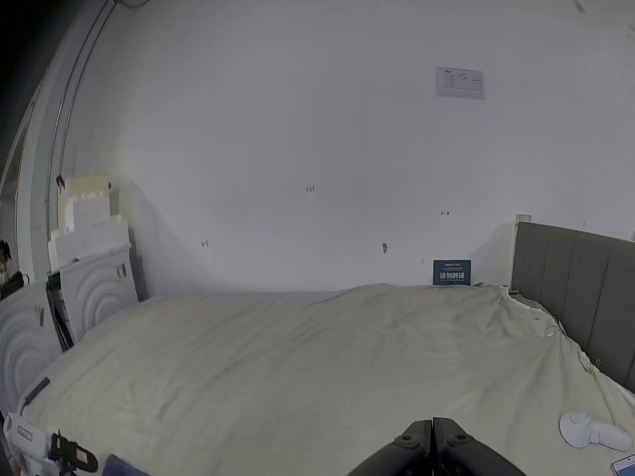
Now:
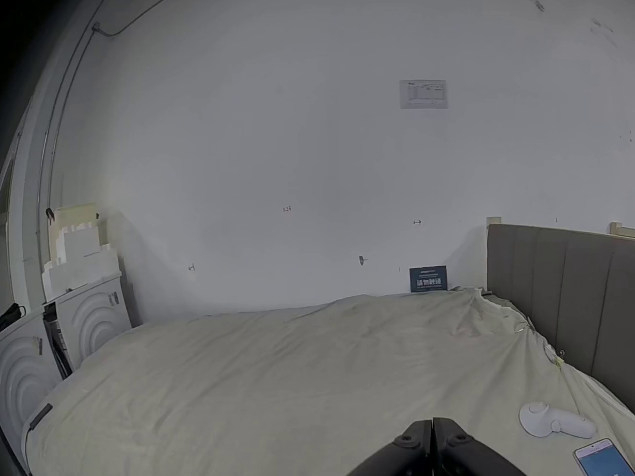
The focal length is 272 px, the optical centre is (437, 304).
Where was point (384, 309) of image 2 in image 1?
[407, 301]
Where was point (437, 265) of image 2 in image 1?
[462, 258]
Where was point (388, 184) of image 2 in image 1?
[418, 171]
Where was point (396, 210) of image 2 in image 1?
[425, 199]
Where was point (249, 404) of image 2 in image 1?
[265, 395]
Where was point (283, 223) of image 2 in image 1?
[306, 204]
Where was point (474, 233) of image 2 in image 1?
[501, 230]
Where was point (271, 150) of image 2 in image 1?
[298, 127]
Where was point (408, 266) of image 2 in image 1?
[432, 258]
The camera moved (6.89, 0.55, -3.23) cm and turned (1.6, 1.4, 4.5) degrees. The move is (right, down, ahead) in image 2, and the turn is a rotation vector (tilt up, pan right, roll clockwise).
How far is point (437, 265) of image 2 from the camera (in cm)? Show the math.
In image 1: (462, 258)
Lens distortion: small
With the camera's turn undone = (462, 258) rotated by (-1.6, -1.4, -4.5) degrees = (452, 264)
Disparity in x = 452 − 437 = 15 px
Pixels from centre = 452 − 437 = 15 px
Depth = (focal length × move right − pixels from centre × move ahead) / disparity = (272 × 6.89 − 15 × (-3.23)) / 15 = (1874.08 − (-48.45)) / 15 = 1922.53 / 15 = 128.2 cm
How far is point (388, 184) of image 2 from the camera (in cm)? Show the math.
In image 1: (418, 171)
Lens distortion: too large to triangulate
Depth by eye ≈ 114.3 cm
